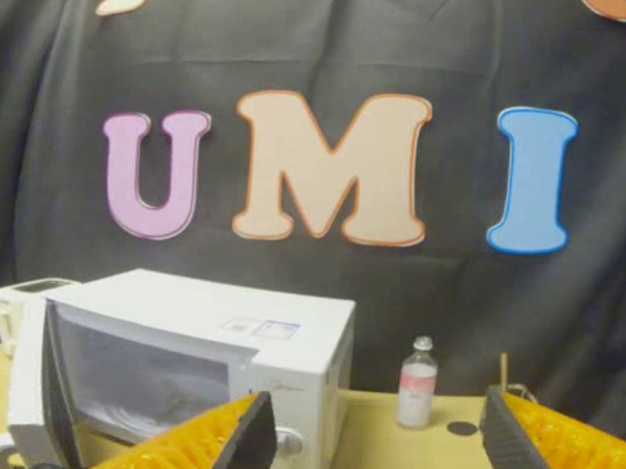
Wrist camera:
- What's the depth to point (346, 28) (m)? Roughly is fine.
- About 0.79 meters from the camera.
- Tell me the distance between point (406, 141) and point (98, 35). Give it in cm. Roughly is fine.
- It's about 86 centimeters.
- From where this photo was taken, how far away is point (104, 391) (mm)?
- Maybe 612 millimeters.
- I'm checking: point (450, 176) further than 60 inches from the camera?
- nope
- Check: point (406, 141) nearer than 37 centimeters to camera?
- nope
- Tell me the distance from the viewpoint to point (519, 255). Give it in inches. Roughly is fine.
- Depth: 30 inches.
